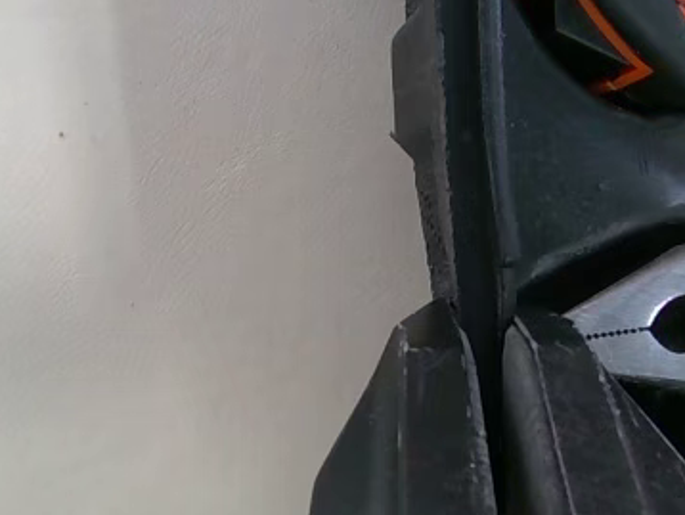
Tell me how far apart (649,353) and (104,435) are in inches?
3.20

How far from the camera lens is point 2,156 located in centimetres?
11.5

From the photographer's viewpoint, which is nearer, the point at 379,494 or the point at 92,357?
the point at 379,494

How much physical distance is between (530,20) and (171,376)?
0.243 feet

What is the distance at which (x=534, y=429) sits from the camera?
0.228ft

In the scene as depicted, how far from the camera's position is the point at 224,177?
0.121 metres

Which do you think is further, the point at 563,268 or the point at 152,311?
the point at 152,311

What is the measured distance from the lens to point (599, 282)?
0.102m

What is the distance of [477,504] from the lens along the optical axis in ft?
0.203

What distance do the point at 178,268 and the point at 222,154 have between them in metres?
0.019

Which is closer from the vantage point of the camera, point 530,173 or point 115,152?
point 530,173

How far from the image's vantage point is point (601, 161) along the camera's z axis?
0.320 feet

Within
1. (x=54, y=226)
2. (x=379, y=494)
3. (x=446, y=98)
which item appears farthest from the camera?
(x=54, y=226)

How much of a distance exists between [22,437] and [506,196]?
8.0 centimetres

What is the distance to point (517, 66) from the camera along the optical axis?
9.3 cm

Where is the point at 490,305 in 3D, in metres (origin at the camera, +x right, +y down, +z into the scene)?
(0.018, 0.006, 0.090)

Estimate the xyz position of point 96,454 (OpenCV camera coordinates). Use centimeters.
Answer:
(-3.7, 3.0, 11.8)

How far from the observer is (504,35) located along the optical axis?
9.2 centimetres

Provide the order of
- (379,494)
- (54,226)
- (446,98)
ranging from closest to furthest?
(379,494) < (446,98) < (54,226)

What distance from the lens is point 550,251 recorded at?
9.6cm

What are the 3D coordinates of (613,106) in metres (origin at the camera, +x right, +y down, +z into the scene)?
(0.036, -0.020, 0.097)
